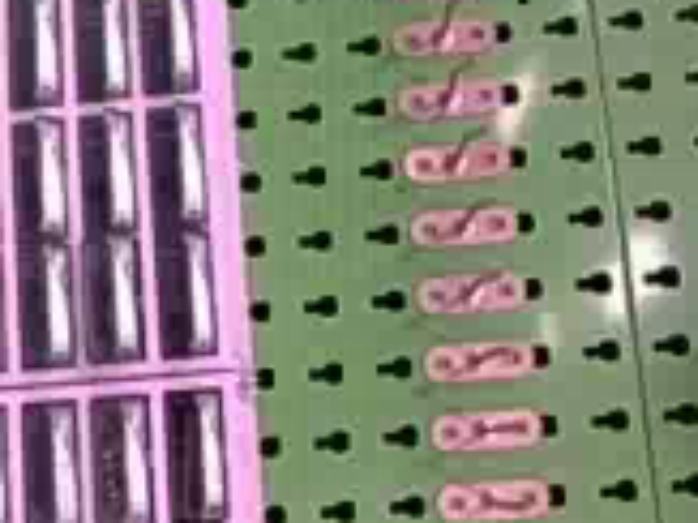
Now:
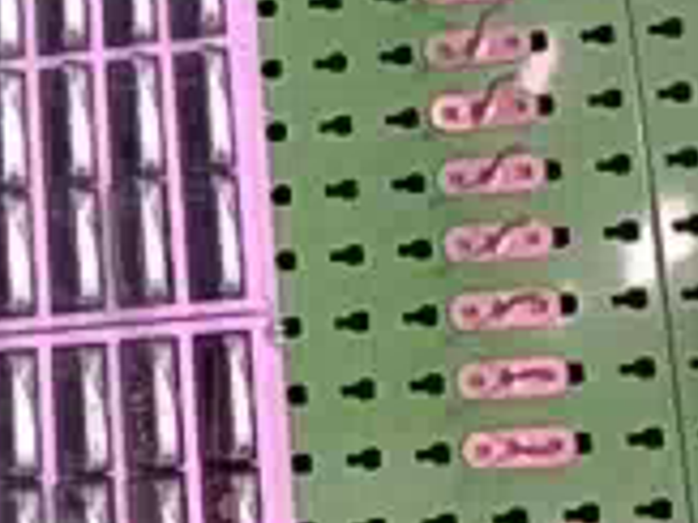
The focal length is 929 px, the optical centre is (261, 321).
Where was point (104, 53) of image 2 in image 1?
[77, 109]
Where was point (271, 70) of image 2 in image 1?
[245, 121]
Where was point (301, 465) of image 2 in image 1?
[275, 517]
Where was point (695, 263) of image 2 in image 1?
[667, 315]
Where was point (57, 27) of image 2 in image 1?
[30, 82]
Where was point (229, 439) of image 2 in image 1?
[200, 499]
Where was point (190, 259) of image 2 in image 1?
[162, 316]
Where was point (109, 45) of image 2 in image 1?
[81, 100]
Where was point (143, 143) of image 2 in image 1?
[115, 199]
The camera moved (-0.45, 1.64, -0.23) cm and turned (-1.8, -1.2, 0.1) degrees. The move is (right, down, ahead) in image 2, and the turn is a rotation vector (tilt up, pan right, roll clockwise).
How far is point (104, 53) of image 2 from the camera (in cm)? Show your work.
Same point in image 1: (77, 109)
Lens distortion: small
Without the rotation = (77, 109) rotated by (1.8, 1.2, -0.1) degrees = (95, 79)
Shift in y = 79 - 53 = 26 px
Pixels from centre = 79 - 321 = -242 px
Depth = (focal length * move down - pixels from centre * move ahead) / shift = (929 * 1.64 - (-242) * (-0.23)) / 26 = (1523.56 - 55.66) / 26 = 1467.9 / 26 = 56.5 cm
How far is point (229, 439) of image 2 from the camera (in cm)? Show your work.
Same point in image 1: (200, 499)
Lens distortion: small
Without the rotation = (200, 499) rotated by (1.8, 1.2, -0.1) degrees = (220, 469)
Shift in y = 469 - 439 = 30 px
Pixels from centre = 469 - 321 = 148 px
Depth = (focal length * move down - pixels from centre * move ahead) / shift = (929 * 1.64 - 148 * (-0.23)) / 30 = (1523.56 - (-34.04)) / 30 = 1557.6 / 30 = 51.9 cm
